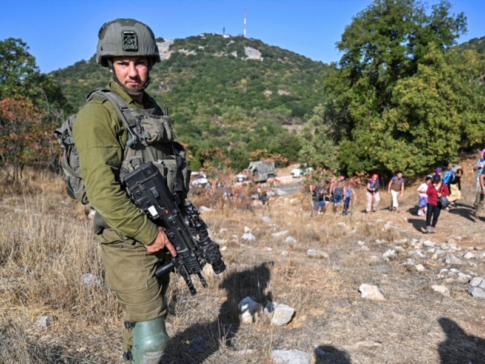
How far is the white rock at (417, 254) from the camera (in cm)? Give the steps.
Endpoints: (408, 251), (426, 256)
Real size ≈ 28.4 cm
Size in pixels = sqrt((426 - 408)^2 + (256 - 251)^2) = 19 px
Focal length ≈ 360 px
Depth = focal length * real size / size in pixels = 360 * 28.4 / 19 = 538.1 cm
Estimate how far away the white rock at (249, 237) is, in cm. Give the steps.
Endpoints: (241, 236), (255, 237)
Real size ≈ 24.3 cm
Size in pixels = sqrt((255 - 241)^2 + (237 - 236)^2) = 14 px
Depth = focal length * real size / size in pixels = 360 * 24.3 / 14 = 624.9 cm
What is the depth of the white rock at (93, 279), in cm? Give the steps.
Endpoints: (82, 279), (101, 279)
Real size ≈ 17.4 cm
Size in pixels = 101 - 82 = 19 px
Depth = focal length * real size / size in pixels = 360 * 17.4 / 19 = 329.7 cm
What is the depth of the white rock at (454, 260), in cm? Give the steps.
Endpoints: (444, 260), (462, 262)
Real size ≈ 25.7 cm
Size in pixels = sqrt((462 - 444)^2 + (262 - 260)^2) = 18 px
Depth = focal length * real size / size in pixels = 360 * 25.7 / 18 = 514.0 cm
